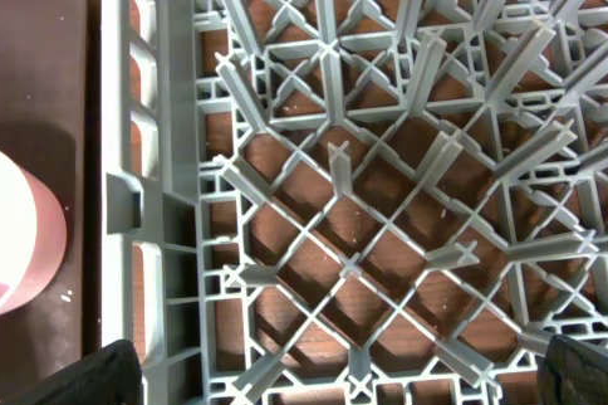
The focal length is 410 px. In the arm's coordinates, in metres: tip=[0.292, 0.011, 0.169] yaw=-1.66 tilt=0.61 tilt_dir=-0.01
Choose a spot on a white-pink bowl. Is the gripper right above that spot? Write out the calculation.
White-pink bowl: pixel (0, 221)
Where the gripper would land: (347, 326)
Error right in the picture ≈ -0.245 m
Error up in the picture ≈ 0.067 m
Picture right, in the arm's axes = (cos(yaw), sin(yaw)) = (cos(-1.66), sin(-1.66)) = (-0.089, -0.996)
Picture up, in the arm's axes = (-sin(yaw), cos(yaw)) = (0.996, -0.089)
Move = error right × picture right + error up × picture up = -0.245 × (-0.089, -0.996) + 0.067 × (0.996, -0.089) = (0.089, 0.238) m
New position = tip + move = (0.292, 0.011) + (0.089, 0.238) = (0.381, 0.249) m
Distance to move = √(0.089² + 0.238²) = 0.254 m
Lined up (within 0.02 m)? 0.254 ≥ 0.02, so no
